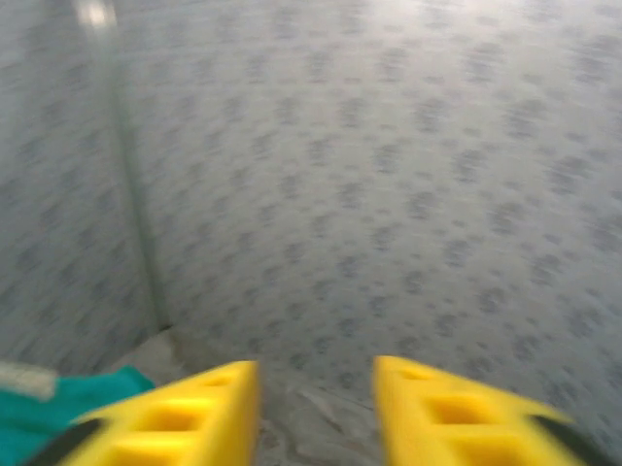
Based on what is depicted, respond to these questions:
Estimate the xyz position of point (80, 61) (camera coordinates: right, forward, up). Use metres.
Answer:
(-0.458, 0.742, 0.340)

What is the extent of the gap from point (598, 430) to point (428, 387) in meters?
0.661

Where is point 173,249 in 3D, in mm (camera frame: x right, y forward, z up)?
(-327, 893, -39)

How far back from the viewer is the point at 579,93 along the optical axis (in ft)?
1.375

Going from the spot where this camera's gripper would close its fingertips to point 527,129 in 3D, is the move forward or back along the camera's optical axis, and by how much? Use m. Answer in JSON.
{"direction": "forward", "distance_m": 0.363}

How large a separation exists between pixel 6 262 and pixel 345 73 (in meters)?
0.692

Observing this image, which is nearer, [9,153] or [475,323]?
[475,323]

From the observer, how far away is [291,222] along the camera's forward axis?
688 millimetres

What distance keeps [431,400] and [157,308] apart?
103.4 cm

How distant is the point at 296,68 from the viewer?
1.892 feet

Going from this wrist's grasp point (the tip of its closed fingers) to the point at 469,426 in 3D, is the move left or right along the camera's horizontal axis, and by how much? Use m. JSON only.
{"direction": "right", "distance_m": 0.024}

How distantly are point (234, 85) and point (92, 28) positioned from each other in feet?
1.170

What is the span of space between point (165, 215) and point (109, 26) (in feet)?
1.284

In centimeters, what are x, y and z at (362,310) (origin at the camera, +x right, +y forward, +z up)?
(8.9, 67.9, -13.7)

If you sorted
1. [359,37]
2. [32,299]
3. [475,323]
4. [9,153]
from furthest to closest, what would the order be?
1. [32,299]
2. [9,153]
3. [475,323]
4. [359,37]

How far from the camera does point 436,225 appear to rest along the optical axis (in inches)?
21.88

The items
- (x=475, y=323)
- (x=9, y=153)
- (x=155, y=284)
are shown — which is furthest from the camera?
(x=155, y=284)

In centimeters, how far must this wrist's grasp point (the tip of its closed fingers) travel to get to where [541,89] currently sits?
47.7

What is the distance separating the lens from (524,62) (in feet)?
1.425

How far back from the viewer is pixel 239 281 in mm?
815

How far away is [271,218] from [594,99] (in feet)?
1.645

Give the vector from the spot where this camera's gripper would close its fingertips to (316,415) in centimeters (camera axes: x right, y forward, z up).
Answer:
(0.7, 62.5, -31.1)

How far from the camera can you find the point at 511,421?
2.42 inches

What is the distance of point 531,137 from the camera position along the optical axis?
0.457 meters

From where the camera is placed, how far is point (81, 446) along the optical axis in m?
0.058

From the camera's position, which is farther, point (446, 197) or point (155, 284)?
point (155, 284)
